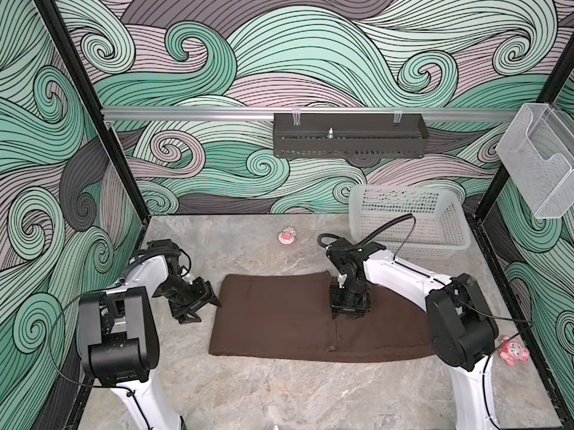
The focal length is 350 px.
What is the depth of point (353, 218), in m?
1.107
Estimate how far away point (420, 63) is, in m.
0.900
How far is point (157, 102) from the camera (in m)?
0.974
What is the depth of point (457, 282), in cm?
57.4
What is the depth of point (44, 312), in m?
0.796
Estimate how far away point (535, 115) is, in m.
0.964
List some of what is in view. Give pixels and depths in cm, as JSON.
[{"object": "small pink white cupcake toy", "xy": [288, 236], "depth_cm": 114.7}]
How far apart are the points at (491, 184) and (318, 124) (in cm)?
64.1
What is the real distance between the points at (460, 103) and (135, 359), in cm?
100.7
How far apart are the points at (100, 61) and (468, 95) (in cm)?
96.7
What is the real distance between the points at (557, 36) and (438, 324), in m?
0.804
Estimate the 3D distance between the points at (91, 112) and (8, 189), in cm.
36.7
